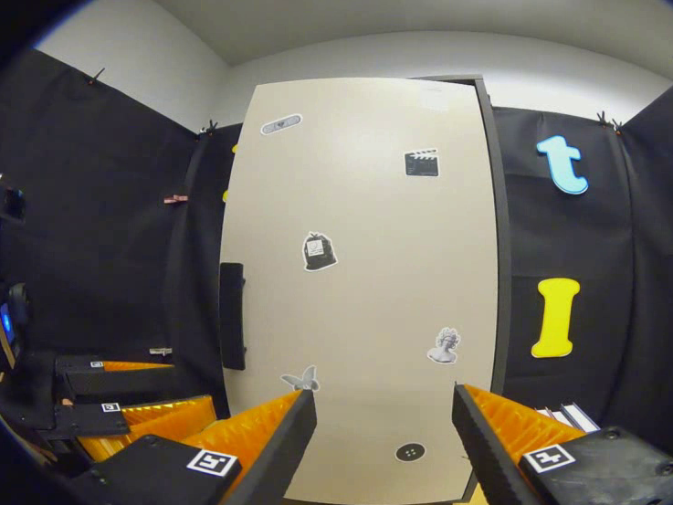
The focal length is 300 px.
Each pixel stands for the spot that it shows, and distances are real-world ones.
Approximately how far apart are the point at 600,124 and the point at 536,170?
1.454ft

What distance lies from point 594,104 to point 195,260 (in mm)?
2180

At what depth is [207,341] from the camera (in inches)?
38.47

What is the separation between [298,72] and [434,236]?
1.89 meters

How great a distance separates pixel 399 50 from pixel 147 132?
1537mm

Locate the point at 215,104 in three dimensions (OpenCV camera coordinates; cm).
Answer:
(-92.3, -121.3, 176.6)

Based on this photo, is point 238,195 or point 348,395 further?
point 238,195

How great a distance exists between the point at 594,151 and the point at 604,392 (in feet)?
3.16

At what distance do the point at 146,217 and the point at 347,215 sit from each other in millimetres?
982

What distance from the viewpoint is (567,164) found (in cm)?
70.7

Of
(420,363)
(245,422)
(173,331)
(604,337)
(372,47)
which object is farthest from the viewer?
(372,47)

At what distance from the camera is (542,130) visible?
75.7cm

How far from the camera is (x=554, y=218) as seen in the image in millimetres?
714

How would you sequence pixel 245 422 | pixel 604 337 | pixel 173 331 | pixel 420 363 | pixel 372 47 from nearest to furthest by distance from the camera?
pixel 245 422 → pixel 420 363 → pixel 604 337 → pixel 173 331 → pixel 372 47

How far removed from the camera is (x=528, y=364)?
69.0cm

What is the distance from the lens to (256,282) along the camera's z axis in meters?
0.37

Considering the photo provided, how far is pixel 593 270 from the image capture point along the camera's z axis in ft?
2.10

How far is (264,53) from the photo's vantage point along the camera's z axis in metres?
1.72

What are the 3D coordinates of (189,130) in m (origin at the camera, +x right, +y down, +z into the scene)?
(-0.717, -0.648, 1.153)

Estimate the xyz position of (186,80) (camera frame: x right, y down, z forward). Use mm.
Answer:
(-1054, -1282, 1449)

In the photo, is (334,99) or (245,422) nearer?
(245,422)

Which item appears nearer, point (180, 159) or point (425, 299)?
point (425, 299)

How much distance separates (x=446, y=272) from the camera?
0.32 meters
